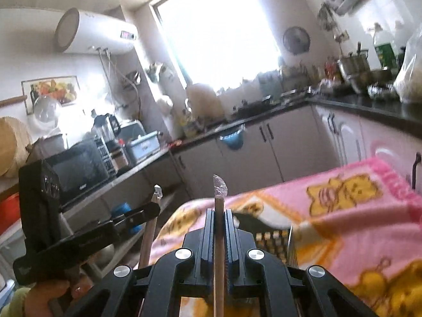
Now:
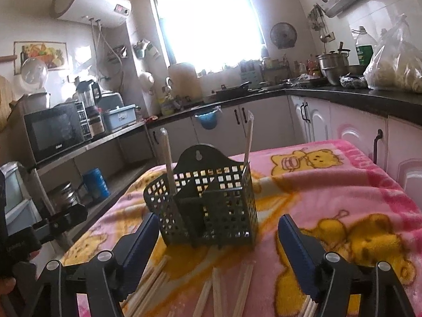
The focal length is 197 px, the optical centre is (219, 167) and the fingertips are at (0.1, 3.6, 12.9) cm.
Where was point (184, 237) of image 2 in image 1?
[226, 298]
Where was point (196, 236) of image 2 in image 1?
[238, 300]
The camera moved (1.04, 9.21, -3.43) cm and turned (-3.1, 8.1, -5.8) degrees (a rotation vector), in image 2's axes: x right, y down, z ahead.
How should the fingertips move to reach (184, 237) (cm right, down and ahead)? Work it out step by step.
Same point in image 1: (226, 298)
Lens distortion: too large to triangulate
Depth ≈ 33.5 cm
Right of the camera ≈ -6.2 cm
Down from the camera ≈ 12.6 cm
From the fingertips = (right, down, depth) - fingertips = (-6.2, 12.6, 33.5) - (0.1, 3.6, 12.9) = (-6.3, 9.0, 20.6) cm
Between the fingers? no
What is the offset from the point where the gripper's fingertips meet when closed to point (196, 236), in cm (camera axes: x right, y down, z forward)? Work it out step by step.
Same point in image 1: (238, 300)
Lens distortion: too large to triangulate
Depth ≈ 32.6 cm
Right of the camera ≈ -3.9 cm
Down from the camera ≈ 12.1 cm
From the fingertips = (right, down, depth) - fingertips = (-3.9, 12.1, 32.6) - (0.1, 3.6, 12.9) = (-4.0, 8.5, 19.7) cm
Between the fingers? no
